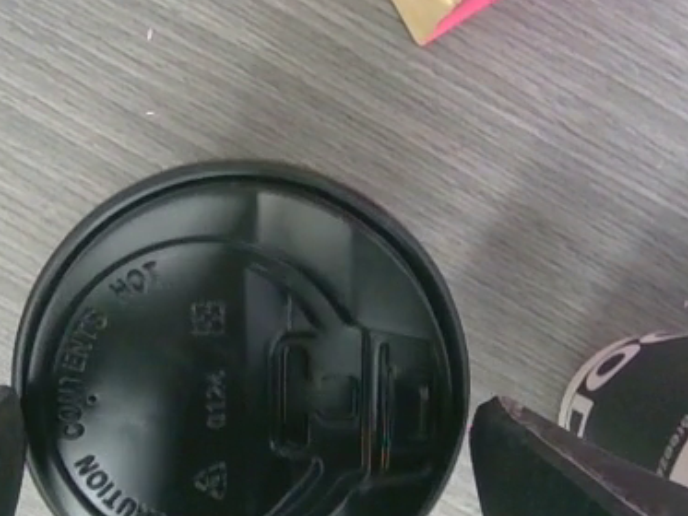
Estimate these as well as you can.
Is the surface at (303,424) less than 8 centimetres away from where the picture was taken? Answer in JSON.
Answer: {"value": false}
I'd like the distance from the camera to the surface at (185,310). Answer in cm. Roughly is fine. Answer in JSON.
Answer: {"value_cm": 14}
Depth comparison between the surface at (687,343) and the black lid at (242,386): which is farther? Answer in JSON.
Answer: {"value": "surface at (687,343)"}
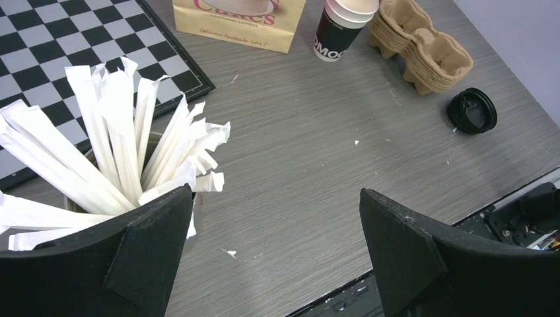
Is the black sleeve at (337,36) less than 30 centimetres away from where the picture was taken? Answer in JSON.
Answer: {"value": false}
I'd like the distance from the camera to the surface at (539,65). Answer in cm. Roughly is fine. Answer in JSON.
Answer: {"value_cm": 67}
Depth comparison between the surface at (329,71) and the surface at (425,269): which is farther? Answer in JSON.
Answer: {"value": "surface at (329,71)"}
